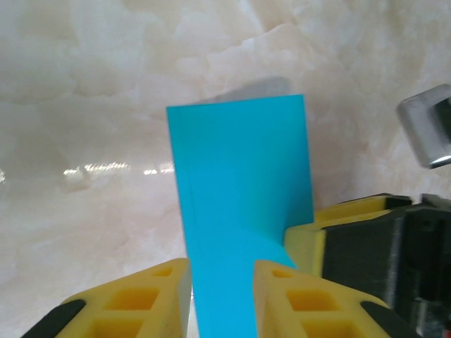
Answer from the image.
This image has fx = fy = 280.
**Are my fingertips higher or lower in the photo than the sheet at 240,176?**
lower

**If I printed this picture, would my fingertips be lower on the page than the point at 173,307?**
no

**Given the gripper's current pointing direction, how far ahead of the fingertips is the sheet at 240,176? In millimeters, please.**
74

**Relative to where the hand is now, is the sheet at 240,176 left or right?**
right

